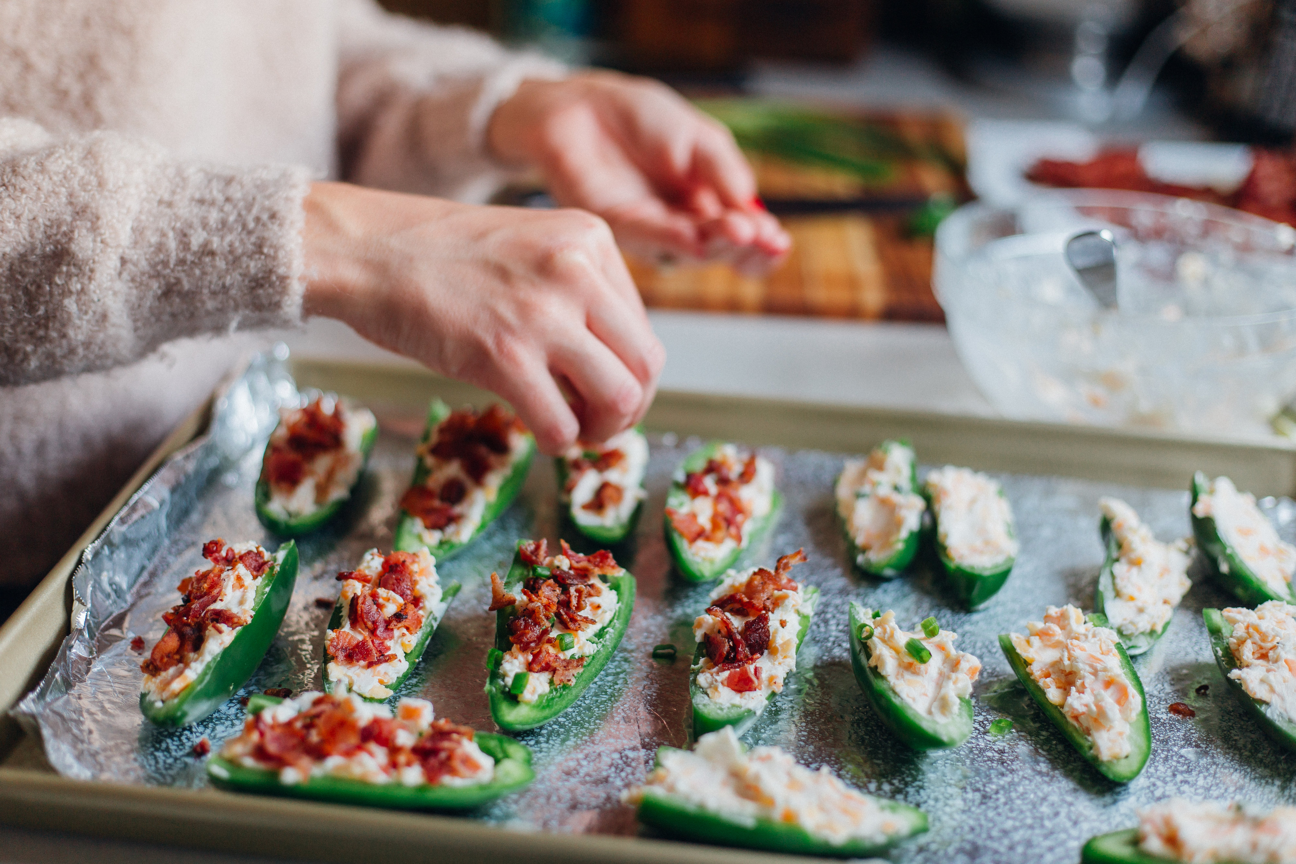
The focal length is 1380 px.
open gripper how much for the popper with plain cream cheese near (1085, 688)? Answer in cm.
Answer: Approximately 2.5cm
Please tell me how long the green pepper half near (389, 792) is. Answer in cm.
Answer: Approximately 7.3cm
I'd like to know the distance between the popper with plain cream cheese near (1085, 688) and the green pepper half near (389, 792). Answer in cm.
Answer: Approximately 17.4cm
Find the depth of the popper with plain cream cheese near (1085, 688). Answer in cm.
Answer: Approximately 34.9cm
